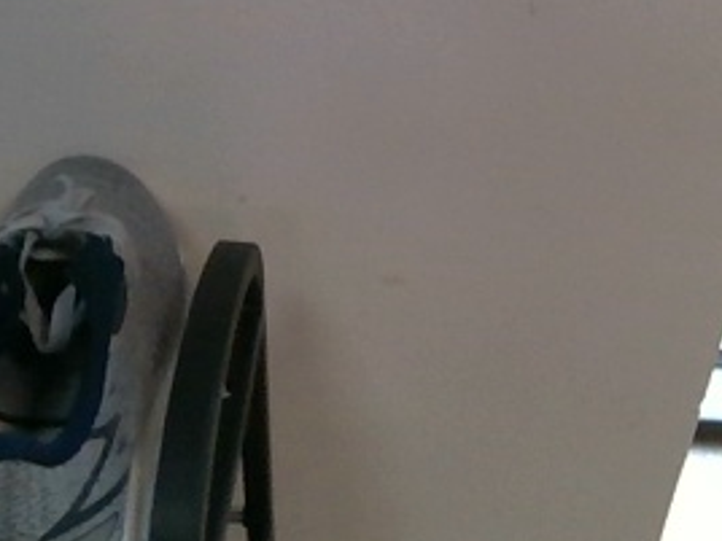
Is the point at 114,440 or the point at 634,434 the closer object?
the point at 114,440

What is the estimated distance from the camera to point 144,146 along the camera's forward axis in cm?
50.6

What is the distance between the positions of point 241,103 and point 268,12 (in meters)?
0.048

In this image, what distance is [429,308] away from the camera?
563 millimetres

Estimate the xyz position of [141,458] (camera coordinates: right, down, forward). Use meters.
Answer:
(-0.084, 0.072, 0.418)

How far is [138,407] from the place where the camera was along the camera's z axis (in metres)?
0.409

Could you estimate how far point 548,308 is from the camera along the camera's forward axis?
565mm

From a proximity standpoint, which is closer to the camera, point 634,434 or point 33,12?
point 33,12

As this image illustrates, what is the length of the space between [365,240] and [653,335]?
0.164 metres

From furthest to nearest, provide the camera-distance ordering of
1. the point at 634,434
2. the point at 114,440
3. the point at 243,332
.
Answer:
the point at 634,434, the point at 243,332, the point at 114,440

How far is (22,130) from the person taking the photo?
1.646 feet

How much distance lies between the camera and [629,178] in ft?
1.697

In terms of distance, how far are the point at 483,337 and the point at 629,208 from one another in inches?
4.09

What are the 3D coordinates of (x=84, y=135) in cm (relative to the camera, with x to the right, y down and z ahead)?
(-13.2, -6.4, 50.2)

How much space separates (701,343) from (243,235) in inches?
9.77

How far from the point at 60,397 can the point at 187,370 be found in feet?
0.153

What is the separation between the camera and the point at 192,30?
47.2 cm

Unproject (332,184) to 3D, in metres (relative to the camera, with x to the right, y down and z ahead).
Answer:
(-0.014, -0.042, 0.517)

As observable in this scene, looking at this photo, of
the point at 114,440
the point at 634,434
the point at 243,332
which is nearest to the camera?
the point at 114,440

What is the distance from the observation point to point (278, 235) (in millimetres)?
534

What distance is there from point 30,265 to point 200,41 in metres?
0.130

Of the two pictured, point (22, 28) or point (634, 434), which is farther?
point (634, 434)

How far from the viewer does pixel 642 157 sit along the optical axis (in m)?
0.510
